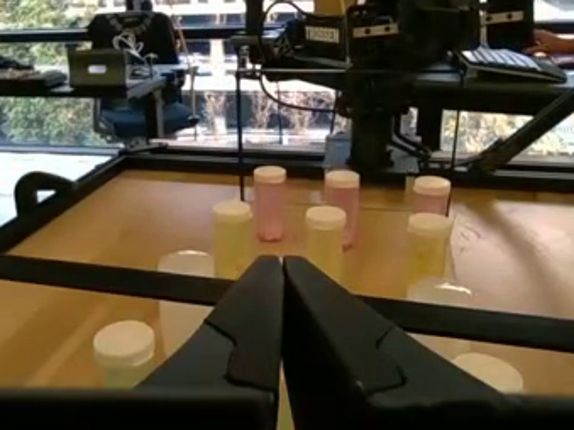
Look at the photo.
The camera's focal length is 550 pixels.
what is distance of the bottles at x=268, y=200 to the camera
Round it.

The camera is 0.47 metres from the bottles at x=268, y=200.

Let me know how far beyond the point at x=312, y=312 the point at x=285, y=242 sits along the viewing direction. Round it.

The gap is 0.40 metres.

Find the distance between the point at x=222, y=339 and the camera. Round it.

0.07 metres from the camera.

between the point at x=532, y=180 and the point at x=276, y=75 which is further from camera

The farther one is the point at x=276, y=75.

